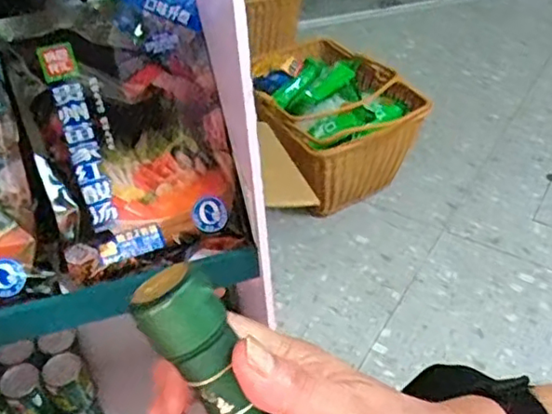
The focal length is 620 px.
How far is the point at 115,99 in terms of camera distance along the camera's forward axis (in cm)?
60.1

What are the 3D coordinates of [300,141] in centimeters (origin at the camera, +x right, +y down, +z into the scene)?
(5.4, -14.2, 135.8)

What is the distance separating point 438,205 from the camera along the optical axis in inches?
61.55

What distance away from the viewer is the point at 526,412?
275 millimetres

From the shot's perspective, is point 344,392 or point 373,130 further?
point 373,130

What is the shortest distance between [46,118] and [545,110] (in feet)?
5.496

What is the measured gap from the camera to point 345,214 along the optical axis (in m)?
1.542

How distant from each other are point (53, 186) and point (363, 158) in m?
0.924

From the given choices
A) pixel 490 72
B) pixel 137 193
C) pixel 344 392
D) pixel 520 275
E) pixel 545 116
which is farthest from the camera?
pixel 490 72

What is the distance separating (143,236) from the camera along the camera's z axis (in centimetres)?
58.7

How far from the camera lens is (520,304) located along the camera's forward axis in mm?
1297

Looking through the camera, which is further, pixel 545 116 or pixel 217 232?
pixel 545 116

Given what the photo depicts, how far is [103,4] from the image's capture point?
596mm

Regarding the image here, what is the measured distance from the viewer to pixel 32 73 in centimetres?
58.5

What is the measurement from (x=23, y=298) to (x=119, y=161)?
0.154 metres

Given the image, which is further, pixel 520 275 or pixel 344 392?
pixel 520 275

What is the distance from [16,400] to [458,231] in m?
1.055

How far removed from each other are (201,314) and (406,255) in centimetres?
126.2

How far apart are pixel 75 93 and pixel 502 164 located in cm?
134.9

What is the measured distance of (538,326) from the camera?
1250 millimetres

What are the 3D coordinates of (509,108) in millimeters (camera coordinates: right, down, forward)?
(739, -312, 1940)

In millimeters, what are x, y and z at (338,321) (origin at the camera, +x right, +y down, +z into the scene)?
(131, 240, 1286)

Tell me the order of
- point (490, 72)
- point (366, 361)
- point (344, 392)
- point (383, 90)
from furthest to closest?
point (490, 72), point (383, 90), point (366, 361), point (344, 392)
